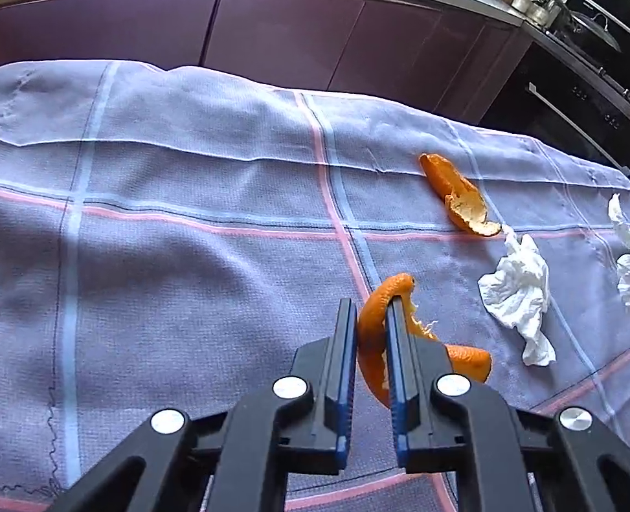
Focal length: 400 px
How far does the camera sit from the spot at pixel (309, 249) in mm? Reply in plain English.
In this image, the depth of the spot at pixel (309, 249) is roughly 236 millimetres.

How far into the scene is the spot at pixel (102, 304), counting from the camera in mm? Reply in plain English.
In camera coordinates, the spot at pixel (102, 304) has a depth of 167 millimetres.

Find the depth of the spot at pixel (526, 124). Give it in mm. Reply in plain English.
From the lens, the spot at pixel (526, 124) is about 1400 millimetres away.

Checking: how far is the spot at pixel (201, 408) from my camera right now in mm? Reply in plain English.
From the lens, the spot at pixel (201, 408) is about 159 millimetres away.

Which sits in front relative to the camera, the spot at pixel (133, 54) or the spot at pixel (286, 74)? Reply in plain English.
In the depth comparison of the spot at pixel (133, 54) and the spot at pixel (286, 74), the closer one is the spot at pixel (133, 54).

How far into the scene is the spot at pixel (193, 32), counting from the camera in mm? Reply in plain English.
Along the camera's viewing axis, the spot at pixel (193, 32) is 489 millimetres out.

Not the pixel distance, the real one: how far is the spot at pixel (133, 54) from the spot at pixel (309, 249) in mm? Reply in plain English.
Measured point to point, the spot at pixel (133, 54) and the spot at pixel (309, 249) are 416 millimetres apart.

